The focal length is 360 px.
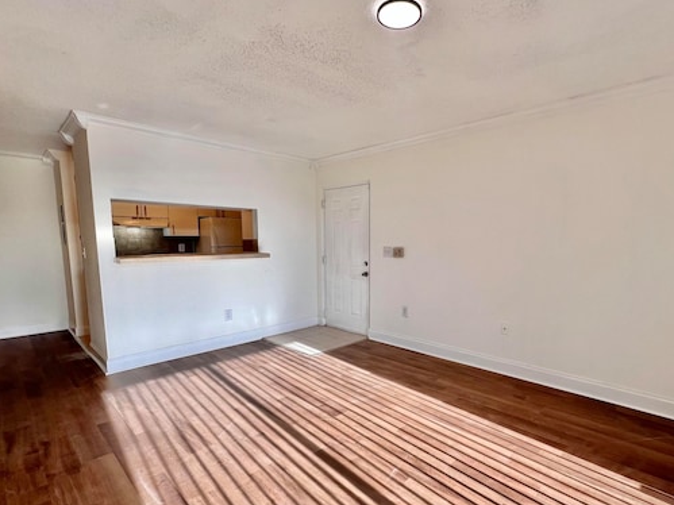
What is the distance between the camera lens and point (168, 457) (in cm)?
218

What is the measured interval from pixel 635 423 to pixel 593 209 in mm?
1607

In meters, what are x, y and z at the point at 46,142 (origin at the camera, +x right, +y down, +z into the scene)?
(-3.20, -1.19, 4.46)

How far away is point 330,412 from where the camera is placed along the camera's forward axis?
2.62 m

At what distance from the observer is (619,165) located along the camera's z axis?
99.7 inches

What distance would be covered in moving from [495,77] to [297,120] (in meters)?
1.77

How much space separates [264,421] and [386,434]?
2.91ft

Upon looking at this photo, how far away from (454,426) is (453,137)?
2.72 metres

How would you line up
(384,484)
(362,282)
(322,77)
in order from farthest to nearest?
(362,282)
(322,77)
(384,484)

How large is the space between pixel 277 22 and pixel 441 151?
225 centimetres

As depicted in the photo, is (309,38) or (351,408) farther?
(351,408)

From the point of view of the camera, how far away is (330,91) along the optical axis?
9.11ft

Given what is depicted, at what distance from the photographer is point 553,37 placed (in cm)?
193

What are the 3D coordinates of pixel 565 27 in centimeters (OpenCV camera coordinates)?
(120, -117, 184)

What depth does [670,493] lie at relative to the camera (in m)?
1.58

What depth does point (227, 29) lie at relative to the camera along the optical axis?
6.67 feet

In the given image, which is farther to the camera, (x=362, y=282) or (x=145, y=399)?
(x=362, y=282)

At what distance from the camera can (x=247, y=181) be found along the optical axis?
458 centimetres

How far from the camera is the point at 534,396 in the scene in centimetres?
273

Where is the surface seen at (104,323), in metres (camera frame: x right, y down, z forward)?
(-2.20, 0.70, 3.62)

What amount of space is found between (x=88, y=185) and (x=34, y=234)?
2.30m

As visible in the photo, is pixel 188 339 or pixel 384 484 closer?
pixel 384 484

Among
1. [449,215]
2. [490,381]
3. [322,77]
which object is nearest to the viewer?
[322,77]
